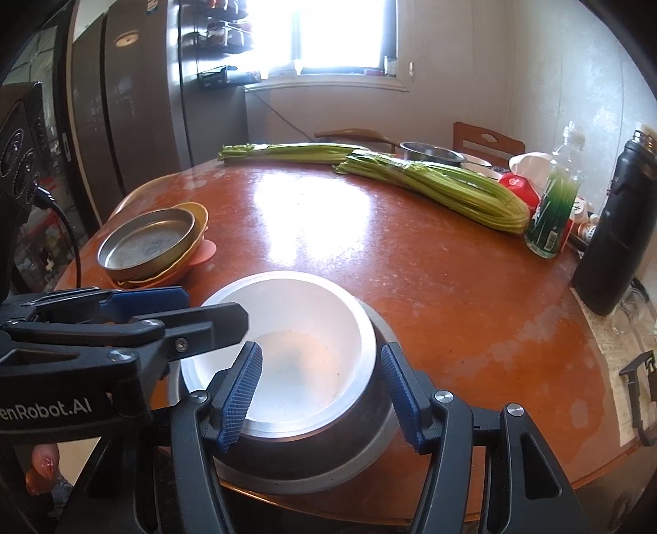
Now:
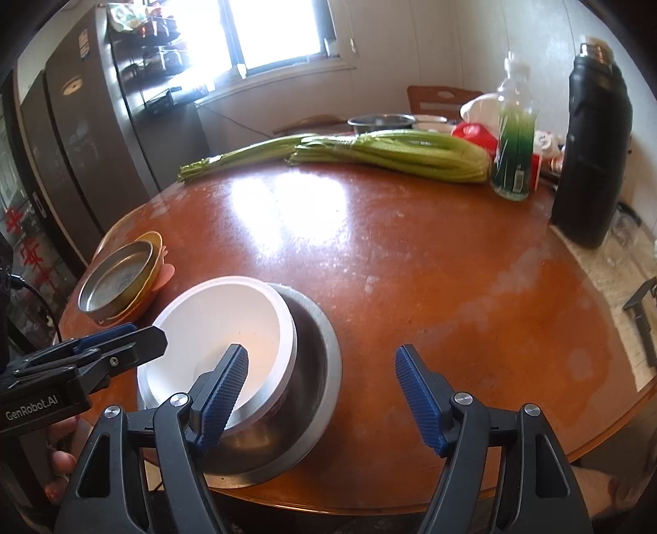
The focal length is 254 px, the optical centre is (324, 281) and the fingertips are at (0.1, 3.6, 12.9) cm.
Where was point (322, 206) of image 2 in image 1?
[369, 222]
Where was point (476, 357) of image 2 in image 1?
[501, 393]
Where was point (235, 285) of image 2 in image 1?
[307, 282]
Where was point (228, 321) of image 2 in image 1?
[287, 317]
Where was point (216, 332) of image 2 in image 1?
[270, 326]
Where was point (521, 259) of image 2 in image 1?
[544, 313]
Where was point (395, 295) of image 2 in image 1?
[439, 324]
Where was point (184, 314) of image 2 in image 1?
[244, 300]
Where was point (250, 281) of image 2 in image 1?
[326, 283]
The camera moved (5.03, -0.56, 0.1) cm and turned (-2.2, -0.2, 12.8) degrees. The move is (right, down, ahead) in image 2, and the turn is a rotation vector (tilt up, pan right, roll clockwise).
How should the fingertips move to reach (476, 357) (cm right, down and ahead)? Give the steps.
In image 1: (501, 393)
Lens distortion: too large to triangulate
Depth ≈ 15.7 cm
Right of the camera ≈ 11.3 cm
Down from the camera ≈ 5.7 cm
From the fingertips = (right, down, depth) − fingertips = (11.3, 5.7, 15.7) − (0.1, 3.6, 12.9) = (11.2, 2.1, 2.8) cm
Between the fingers? no
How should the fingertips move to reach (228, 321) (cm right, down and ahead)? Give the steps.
In image 1: (287, 317)
Lens distortion: too large to triangulate
Depth ≈ 17.4 cm
Right of the camera ≈ -6.9 cm
Down from the camera ≈ 2.9 cm
From the fingertips = (right, down, depth) − fingertips = (-6.9, 2.9, 17.4) − (0.1, 3.6, 12.9) = (-7.0, -0.7, 4.5) cm
Between the fingers? no
